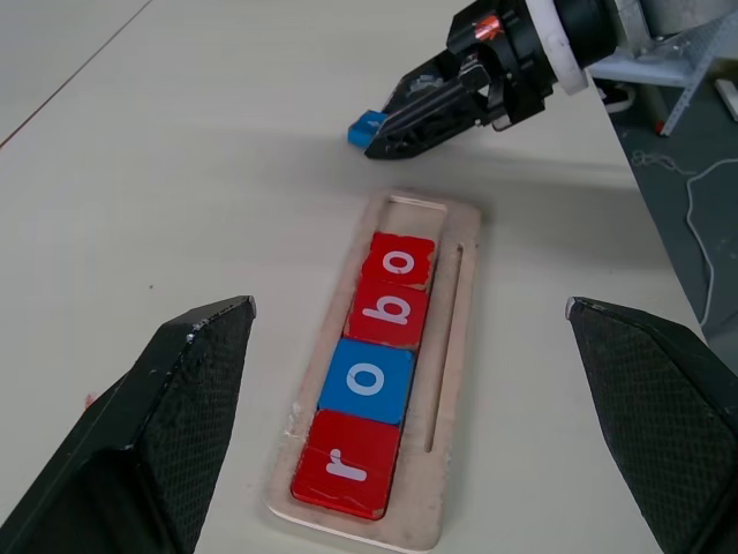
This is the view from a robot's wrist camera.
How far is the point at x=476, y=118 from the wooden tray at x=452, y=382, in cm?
13.8 cm.
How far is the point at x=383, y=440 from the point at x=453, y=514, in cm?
3.4 cm.
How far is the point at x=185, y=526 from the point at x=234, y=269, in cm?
15.2 cm.
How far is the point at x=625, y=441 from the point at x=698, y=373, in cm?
2.2 cm.
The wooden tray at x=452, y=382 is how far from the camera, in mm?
178 mm.
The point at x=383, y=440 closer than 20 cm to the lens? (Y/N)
Y.
